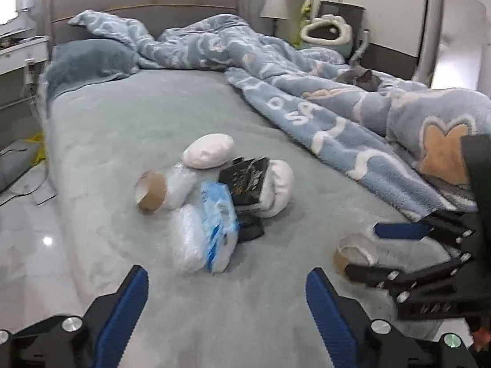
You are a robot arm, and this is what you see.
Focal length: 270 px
Quick question, how long is the blue-white packet at column 221, row 226, in cm? Answer in a sentence.
Answer:
My estimate is 8.1 centimeters.
Between the blue blanket at column 394, row 136 and the blue-white packet at column 221, row 226, which is at greater depth? Answer in a sentence.
Answer:
It would be the blue blanket.
